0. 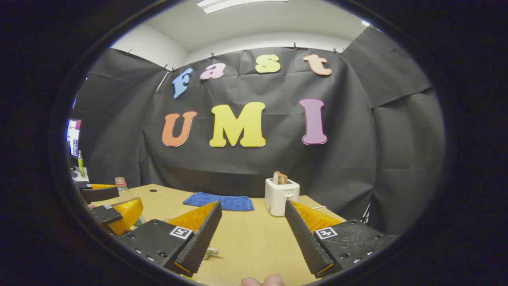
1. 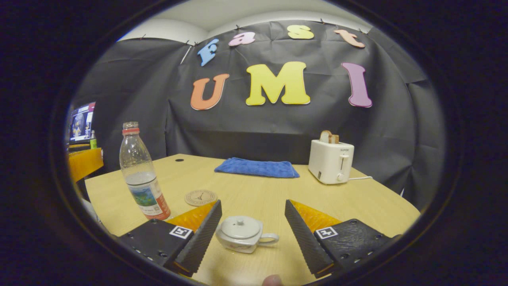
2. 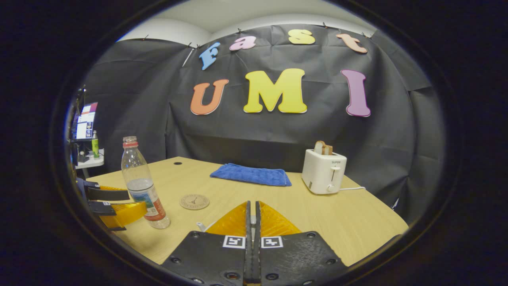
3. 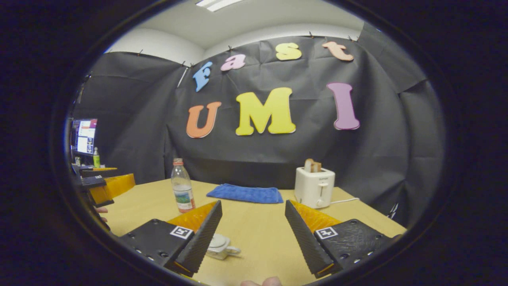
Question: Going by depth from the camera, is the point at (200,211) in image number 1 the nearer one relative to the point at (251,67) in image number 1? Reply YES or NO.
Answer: YES.

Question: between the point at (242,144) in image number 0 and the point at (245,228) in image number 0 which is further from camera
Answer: The point at (242,144) in image number 0.

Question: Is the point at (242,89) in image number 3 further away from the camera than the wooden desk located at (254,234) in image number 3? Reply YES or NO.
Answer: YES.

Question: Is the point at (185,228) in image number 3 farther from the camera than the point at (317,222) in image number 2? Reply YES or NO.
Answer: NO.

